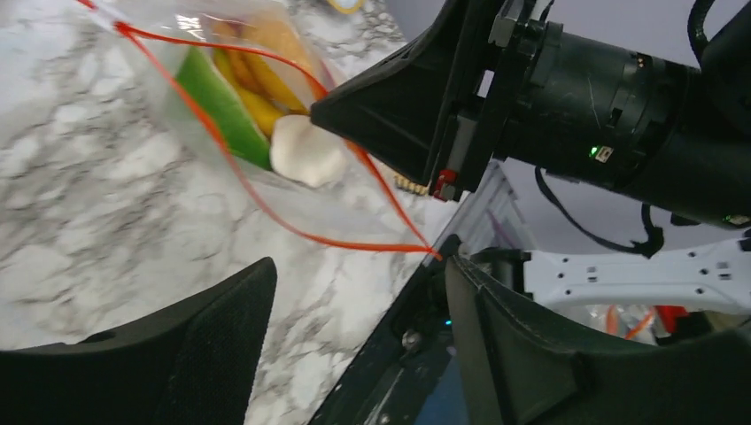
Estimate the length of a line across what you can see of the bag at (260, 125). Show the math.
Actual size ≈ 15.1 cm
Endpoints: (212, 165), (331, 66)
Size in the image = sqrt((331 - 212)^2 + (165 - 66)^2) = 155 px
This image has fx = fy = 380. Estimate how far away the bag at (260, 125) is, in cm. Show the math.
Depth = focal length * actual size / size in the image = 380 * 15.1 / 155 = 37.0 cm
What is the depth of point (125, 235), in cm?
30.8
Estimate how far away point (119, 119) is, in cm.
32.2
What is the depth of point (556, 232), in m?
0.751
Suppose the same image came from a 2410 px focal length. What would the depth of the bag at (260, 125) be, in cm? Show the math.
Depth = focal length * actual size / size in the image = 2410 * 15.1 / 155 = 234.8 cm
